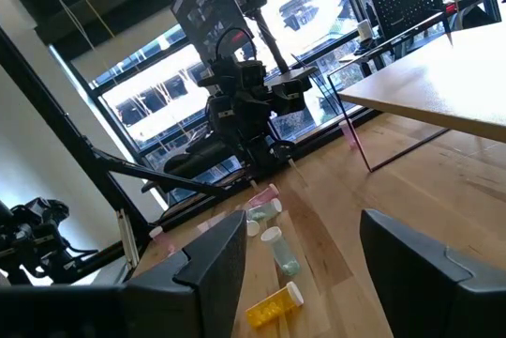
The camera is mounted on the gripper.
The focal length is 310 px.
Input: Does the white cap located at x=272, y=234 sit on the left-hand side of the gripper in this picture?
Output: Yes.
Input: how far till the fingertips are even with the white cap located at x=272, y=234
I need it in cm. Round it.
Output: 23 centimetres.
